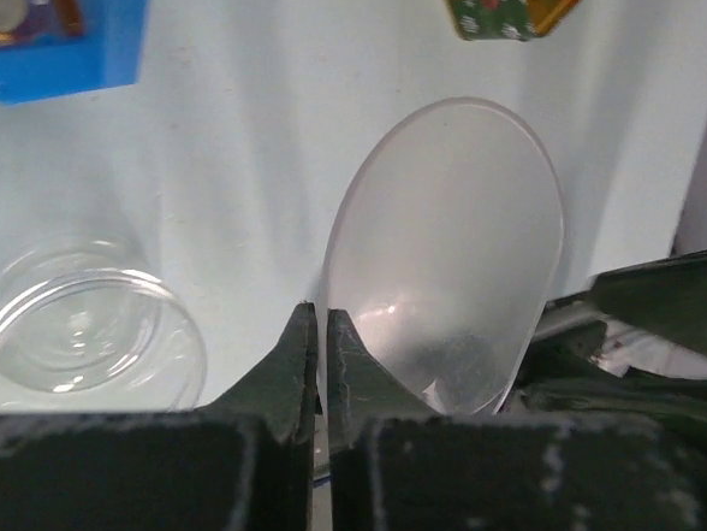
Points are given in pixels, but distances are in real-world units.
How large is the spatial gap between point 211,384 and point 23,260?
12.3 cm

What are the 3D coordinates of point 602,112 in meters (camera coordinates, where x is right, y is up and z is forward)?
(0.209, 0.129, 0.440)

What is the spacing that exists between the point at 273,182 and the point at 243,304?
0.233ft

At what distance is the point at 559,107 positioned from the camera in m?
0.403

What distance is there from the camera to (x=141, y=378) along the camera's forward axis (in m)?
0.270

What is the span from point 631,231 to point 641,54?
0.176 m

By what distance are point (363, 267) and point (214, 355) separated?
172 mm

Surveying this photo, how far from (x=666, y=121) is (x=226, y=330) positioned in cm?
46.6

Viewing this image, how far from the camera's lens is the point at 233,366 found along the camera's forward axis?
0.303 m

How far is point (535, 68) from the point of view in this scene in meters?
0.373

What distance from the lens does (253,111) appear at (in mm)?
259

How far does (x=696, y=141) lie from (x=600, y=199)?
0.171 metres

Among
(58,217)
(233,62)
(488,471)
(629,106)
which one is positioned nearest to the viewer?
(488,471)

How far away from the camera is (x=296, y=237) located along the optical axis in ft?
0.981

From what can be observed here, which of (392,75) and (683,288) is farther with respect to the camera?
(392,75)

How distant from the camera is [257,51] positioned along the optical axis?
0.250m

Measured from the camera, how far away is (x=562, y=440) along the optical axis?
34 millimetres

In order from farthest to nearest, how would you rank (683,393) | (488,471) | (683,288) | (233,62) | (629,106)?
(629,106) → (233,62) → (683,288) → (683,393) → (488,471)

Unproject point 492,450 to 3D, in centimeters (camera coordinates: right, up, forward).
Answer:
(0.9, -1.2, 3.3)

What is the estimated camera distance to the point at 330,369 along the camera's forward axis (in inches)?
3.98

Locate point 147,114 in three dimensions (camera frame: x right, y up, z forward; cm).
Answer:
(-9.4, 6.8, 23.0)

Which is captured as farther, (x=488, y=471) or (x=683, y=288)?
(x=683, y=288)

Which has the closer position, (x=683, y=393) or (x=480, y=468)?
(x=480, y=468)
